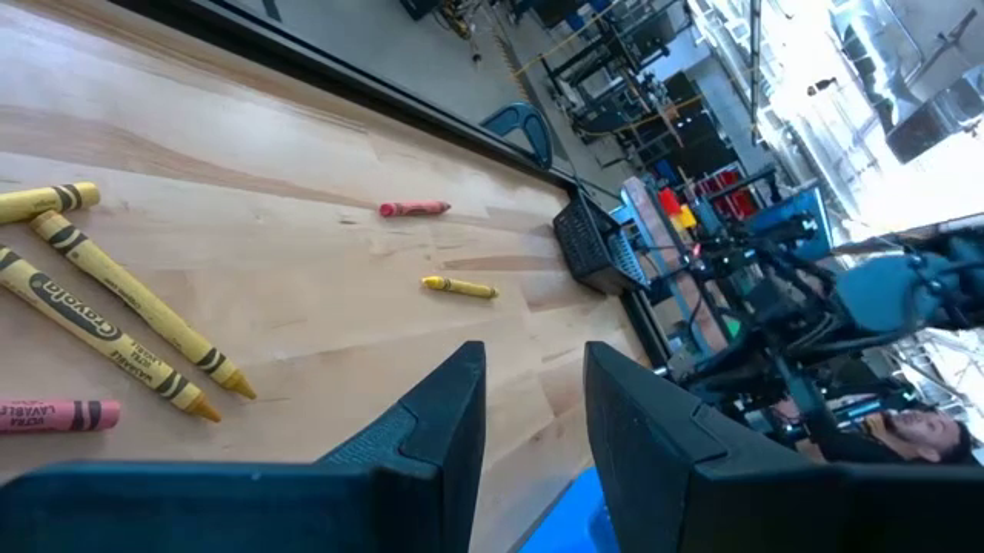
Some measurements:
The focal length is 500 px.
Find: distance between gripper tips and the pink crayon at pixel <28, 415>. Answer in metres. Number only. 0.143
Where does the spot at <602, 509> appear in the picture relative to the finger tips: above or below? below
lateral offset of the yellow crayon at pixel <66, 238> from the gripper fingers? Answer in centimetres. left: 15.4
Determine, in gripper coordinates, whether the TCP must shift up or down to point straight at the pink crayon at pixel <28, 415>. down
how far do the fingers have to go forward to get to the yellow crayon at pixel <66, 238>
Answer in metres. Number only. 0.063
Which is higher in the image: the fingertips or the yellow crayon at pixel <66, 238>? the yellow crayon at pixel <66, 238>
